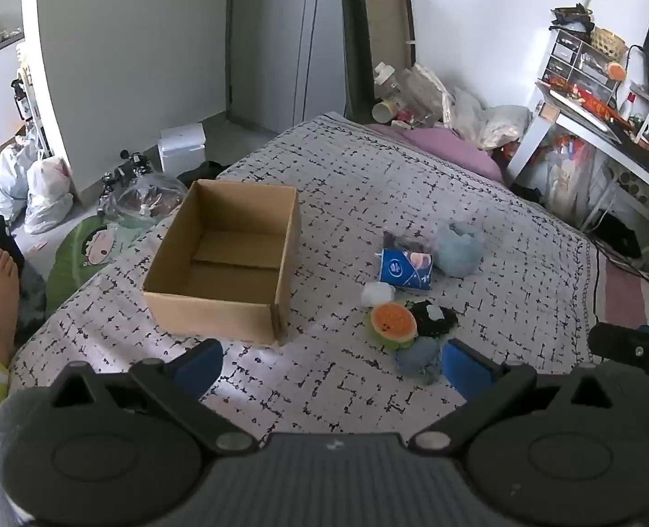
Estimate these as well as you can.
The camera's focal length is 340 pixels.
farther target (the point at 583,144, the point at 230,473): the point at 583,144
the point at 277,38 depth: 1257mm
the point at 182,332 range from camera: 379mm
